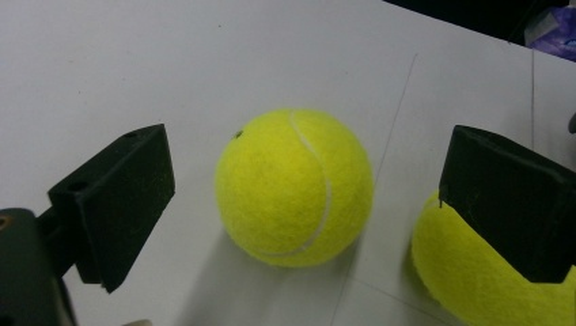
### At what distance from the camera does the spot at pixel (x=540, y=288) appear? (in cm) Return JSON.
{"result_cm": 9.3}

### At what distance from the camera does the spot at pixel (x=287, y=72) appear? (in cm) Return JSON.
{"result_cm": 21.2}

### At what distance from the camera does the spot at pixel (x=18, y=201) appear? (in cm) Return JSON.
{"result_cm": 14.4}

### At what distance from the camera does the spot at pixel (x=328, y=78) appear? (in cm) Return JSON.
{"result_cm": 21.4}

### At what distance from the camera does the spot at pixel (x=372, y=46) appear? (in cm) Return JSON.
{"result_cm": 23.9}

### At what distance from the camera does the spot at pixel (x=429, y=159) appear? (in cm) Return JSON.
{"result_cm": 18.6}

